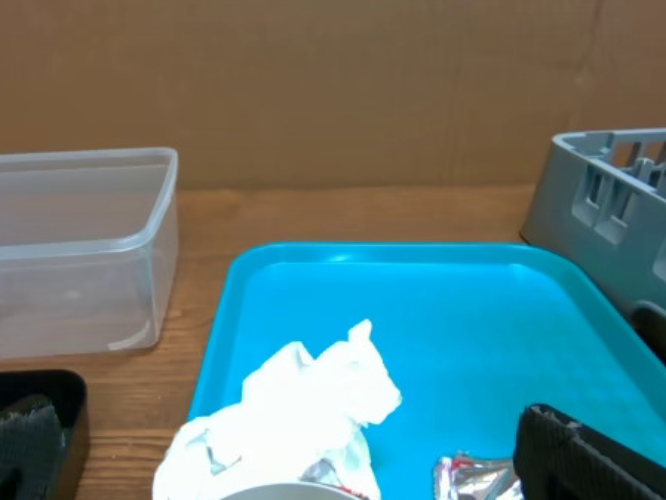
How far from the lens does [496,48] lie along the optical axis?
0.564m

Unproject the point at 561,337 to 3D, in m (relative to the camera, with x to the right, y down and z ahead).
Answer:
(0.171, 0.066, 0.378)

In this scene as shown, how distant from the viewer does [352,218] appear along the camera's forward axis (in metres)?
0.551

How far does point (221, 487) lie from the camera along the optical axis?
213mm

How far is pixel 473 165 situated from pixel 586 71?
0.160 metres

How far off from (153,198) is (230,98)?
187 millimetres

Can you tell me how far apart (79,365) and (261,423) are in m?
0.173

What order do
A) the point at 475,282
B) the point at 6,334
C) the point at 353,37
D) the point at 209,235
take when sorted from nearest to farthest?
the point at 6,334, the point at 475,282, the point at 209,235, the point at 353,37

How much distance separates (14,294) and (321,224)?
31.1cm

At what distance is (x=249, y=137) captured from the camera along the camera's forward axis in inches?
23.42

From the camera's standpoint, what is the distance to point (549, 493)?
8.8 centimetres

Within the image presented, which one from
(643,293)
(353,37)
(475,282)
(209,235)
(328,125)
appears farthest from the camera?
(328,125)

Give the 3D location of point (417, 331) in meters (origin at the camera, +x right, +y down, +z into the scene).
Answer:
(0.064, 0.063, 0.376)

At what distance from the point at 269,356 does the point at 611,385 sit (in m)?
0.233

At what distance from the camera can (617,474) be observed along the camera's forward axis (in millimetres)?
72

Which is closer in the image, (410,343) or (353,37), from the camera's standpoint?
(410,343)

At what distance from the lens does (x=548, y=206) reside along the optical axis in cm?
48.1

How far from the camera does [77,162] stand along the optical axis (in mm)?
422

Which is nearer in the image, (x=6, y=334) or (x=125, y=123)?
(x=6, y=334)

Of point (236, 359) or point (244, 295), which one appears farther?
point (244, 295)

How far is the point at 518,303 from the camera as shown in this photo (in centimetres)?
41.2

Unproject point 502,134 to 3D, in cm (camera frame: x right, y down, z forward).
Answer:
(20.8, -14.3, 61.6)

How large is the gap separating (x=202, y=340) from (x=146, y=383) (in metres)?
0.055
